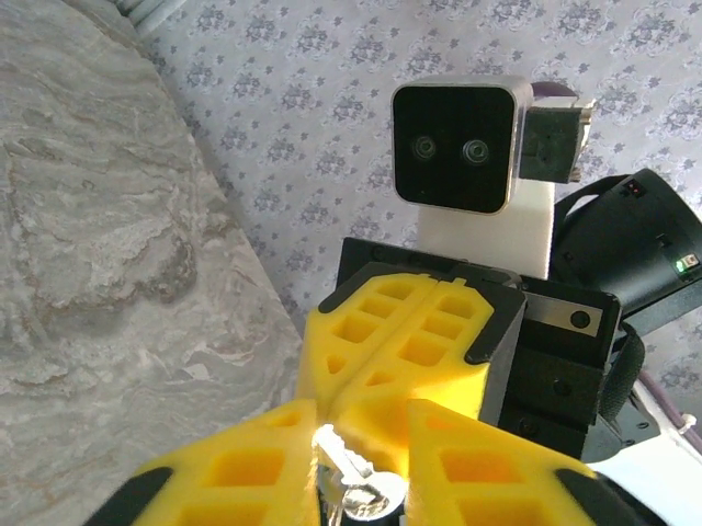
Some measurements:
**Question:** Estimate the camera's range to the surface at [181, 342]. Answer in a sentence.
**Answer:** That's 18.9 inches.

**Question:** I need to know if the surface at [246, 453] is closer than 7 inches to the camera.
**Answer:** Yes

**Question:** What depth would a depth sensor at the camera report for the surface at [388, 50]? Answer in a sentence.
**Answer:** It's 24.6 inches away.

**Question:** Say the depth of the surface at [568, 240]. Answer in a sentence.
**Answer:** It's about 8.1 inches away.

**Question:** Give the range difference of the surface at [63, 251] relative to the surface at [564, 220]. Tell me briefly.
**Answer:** Estimated 7.3 inches.

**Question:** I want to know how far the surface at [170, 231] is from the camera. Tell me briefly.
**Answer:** About 21.3 inches from the camera.

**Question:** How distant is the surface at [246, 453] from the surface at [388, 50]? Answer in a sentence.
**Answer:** It comes to 25.8 inches.

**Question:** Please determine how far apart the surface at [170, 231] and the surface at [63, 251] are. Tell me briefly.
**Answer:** Roughly 5.8 inches.

